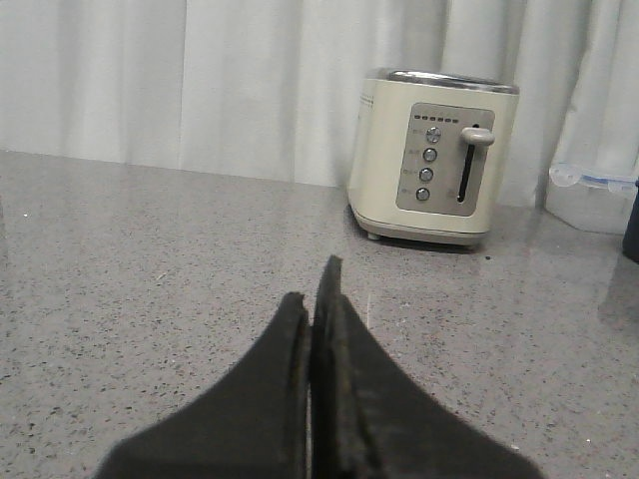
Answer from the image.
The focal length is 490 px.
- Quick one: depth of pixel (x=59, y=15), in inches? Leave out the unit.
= 27.8
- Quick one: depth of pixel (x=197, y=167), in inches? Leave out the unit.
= 30.5
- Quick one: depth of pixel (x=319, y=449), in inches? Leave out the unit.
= 3.4
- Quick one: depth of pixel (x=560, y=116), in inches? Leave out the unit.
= 29.6
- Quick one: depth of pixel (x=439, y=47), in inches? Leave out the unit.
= 28.6
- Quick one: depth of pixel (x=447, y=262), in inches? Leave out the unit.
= 19.6
